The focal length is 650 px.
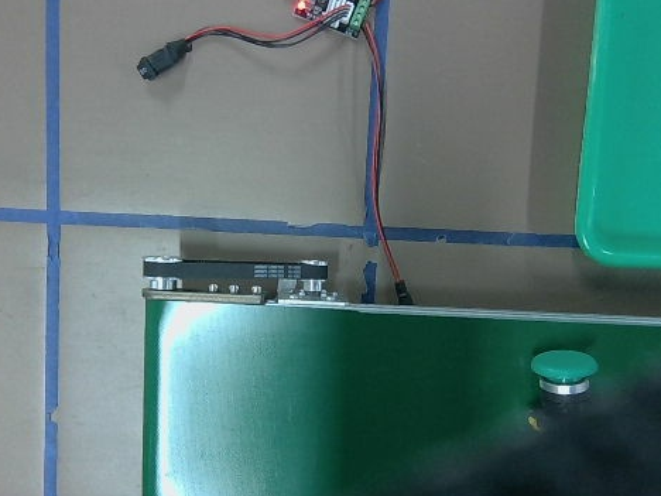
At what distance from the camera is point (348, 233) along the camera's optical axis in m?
0.495

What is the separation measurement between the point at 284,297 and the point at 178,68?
0.189 metres

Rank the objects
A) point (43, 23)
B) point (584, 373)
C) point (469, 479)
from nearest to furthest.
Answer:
1. point (469, 479)
2. point (584, 373)
3. point (43, 23)

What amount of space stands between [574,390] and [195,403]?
0.247 m

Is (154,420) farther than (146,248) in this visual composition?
No

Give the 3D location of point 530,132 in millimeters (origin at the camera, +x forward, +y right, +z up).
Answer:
(494, 147, 85)

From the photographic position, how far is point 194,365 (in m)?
0.427

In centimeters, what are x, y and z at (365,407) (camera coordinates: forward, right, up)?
(43.1, 2.3, -10.6)

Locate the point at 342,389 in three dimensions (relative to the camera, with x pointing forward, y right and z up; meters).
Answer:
(0.430, 0.008, -0.094)

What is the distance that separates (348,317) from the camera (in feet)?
1.401

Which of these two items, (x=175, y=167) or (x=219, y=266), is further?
(x=175, y=167)

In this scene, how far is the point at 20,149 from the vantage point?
0.486m

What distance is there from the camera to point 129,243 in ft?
1.615

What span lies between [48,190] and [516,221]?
0.352m

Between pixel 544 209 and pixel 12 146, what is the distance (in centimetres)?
40.1

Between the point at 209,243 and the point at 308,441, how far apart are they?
0.542 ft

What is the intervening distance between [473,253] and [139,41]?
0.293 metres

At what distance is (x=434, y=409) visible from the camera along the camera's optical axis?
43.3 cm

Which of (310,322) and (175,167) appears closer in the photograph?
(310,322)

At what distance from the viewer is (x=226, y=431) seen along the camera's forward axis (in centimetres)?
43.0

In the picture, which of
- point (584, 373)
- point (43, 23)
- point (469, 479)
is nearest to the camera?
point (469, 479)

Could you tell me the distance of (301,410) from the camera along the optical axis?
431 millimetres

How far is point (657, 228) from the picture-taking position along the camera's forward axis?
50.0 cm
